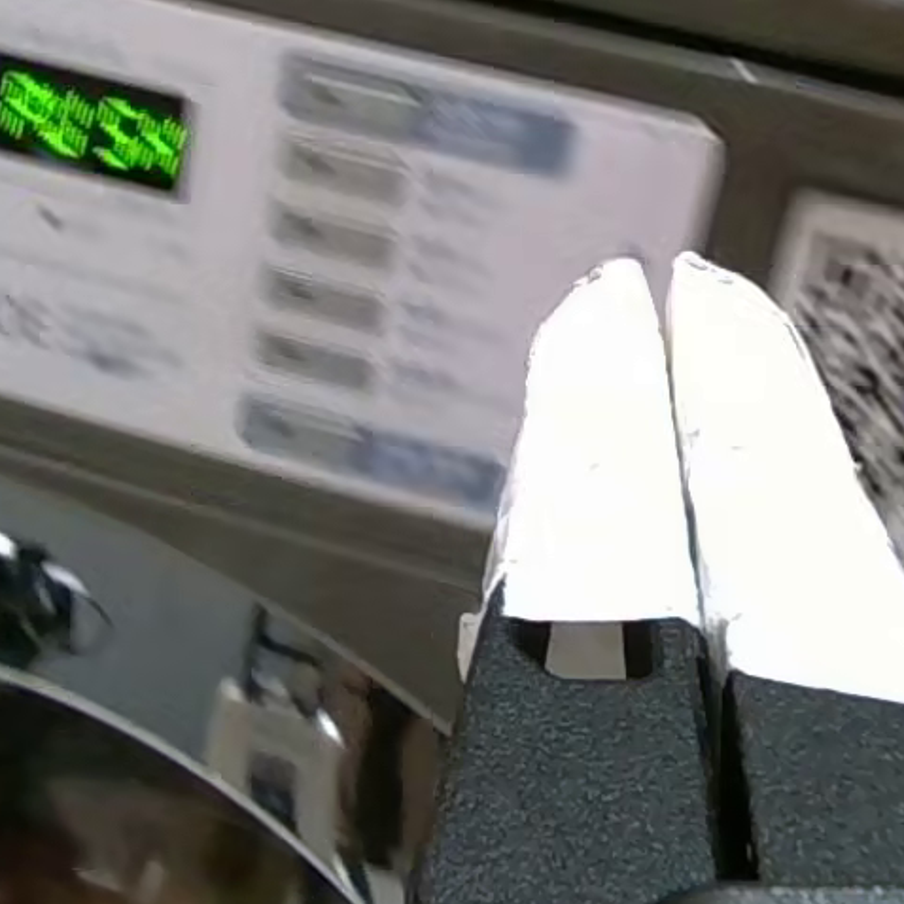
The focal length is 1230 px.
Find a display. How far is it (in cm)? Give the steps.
Location: (19, 106)
Edge pixels: (37, 159), (61, 66)
Apparent span = √((61 − 37)² + (159 − 66)²) = 96 px
Physical span ≈ 2.3 cm
Distance from the camera = focal length × physical span / apparent span = 1230 × 2.3 / 96 = 29.5 cm
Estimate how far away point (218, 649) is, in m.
0.33
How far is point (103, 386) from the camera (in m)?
0.30
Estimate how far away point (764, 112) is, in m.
0.25
